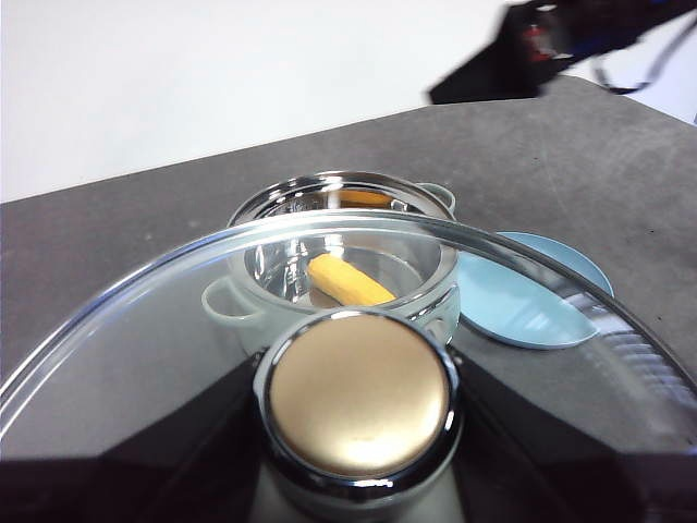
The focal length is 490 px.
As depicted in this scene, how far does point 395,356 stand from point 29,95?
828 millimetres

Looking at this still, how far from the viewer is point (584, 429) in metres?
0.470

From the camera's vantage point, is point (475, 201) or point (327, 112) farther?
point (327, 112)

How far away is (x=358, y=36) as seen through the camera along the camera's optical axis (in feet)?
2.940

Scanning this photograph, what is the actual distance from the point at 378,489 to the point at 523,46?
32.8 cm

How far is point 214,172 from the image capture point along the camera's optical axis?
2.810ft

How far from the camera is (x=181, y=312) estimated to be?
189 millimetres

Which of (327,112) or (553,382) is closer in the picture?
(553,382)

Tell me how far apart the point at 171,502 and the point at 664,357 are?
0.147 m

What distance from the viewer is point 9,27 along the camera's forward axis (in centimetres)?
65.9

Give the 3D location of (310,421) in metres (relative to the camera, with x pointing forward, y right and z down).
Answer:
(0.088, -0.008, 0.028)

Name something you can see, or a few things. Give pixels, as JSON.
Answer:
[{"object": "glass lid", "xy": [164, 328]}]

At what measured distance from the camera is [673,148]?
2.936 ft

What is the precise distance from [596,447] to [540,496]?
1.4 centimetres

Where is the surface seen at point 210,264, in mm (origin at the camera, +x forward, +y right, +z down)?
(189, -56, 1)

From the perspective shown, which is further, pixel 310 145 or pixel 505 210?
pixel 310 145

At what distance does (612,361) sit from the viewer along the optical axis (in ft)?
0.542

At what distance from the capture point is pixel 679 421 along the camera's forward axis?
14.5 centimetres
